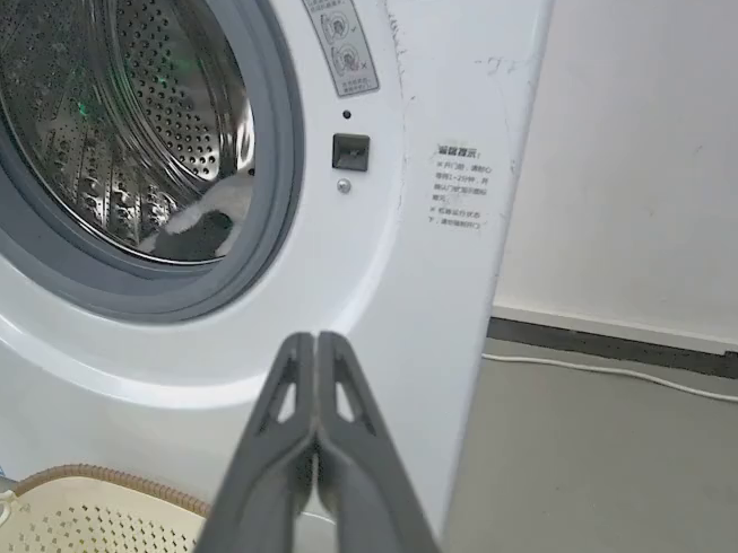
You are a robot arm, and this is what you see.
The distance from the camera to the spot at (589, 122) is 31.7 inches.
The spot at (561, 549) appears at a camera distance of 25.4 inches.
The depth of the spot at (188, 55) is 25.7 inches.
